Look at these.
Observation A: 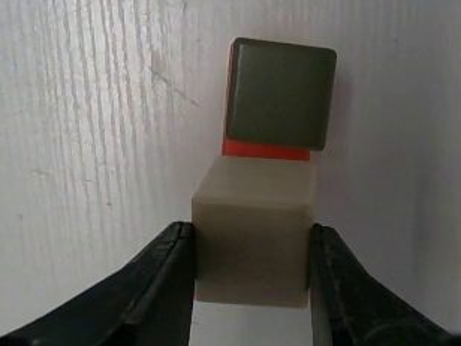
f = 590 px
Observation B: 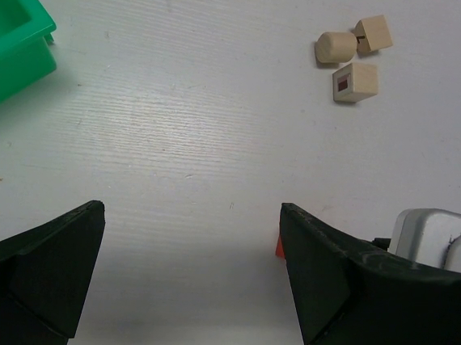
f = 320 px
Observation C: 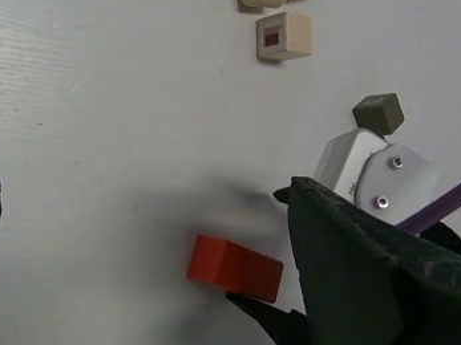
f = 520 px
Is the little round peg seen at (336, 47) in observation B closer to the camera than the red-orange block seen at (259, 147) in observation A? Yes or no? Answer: No.
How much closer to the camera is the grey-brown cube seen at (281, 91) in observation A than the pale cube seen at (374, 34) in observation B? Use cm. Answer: 16.0 centimeters.
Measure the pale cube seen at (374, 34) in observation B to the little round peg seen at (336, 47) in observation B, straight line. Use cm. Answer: 5.8 centimeters.
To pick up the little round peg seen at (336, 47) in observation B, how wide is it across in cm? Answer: 3.9 centimeters.
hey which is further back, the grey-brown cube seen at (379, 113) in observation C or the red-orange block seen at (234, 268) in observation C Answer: The grey-brown cube.
